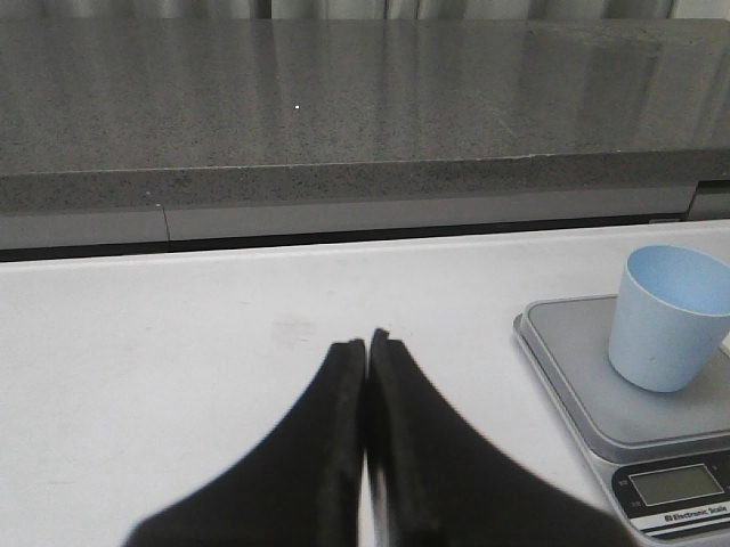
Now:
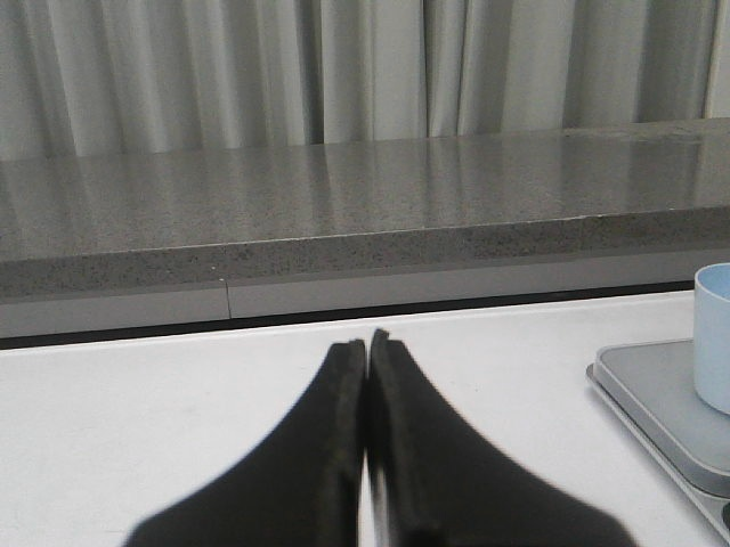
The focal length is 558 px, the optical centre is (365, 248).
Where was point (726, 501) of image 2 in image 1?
[616, 467]
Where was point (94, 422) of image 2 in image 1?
[31, 359]
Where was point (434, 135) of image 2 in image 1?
[392, 16]
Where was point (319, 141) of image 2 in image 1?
[267, 15]
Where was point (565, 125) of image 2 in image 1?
[530, 16]
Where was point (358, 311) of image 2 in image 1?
[301, 237]
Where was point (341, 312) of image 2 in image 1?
[285, 238]
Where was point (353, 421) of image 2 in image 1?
on the gripper
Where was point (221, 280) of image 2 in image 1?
[158, 205]
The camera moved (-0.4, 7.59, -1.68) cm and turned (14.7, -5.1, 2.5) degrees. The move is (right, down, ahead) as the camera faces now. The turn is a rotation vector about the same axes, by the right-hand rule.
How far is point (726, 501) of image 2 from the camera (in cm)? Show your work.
In image 1: (616, 467)
Lens distortion: small
Corrected for the turn = (616, 467) rotated by (-14.7, 5.1, -2.5) degrees = (739, 657)
Parallax in y = 657 - 501 = 156 px
Pixels from centre = 657 - 248 = 409 px
Depth = (focal length * move down - pixels from centre * move ahead) / parallax = (558 * 7.59 - 409 * (-1.68)) / 156 = (4235.22 - (-687.12)) / 156 = 4922.34 / 156 = 31.6 cm
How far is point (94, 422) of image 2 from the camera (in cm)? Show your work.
In image 1: (31, 359)
Lens distortion: small
Corrected for the turn = (31, 359) rotated by (-14.7, 5.1, -2.5) degrees = (77, 524)
Parallax in y = 524 - 422 = 102 px
Pixels from centre = 524 - 248 = 276 px
Depth = (focal length * move down - pixels from centre * move ahead) / parallax = (558 * 7.59 - 276 * (-1.68)) / 102 = (4235.22 - (-463.68)) / 102 = 4698.9 / 102 = 46.1 cm
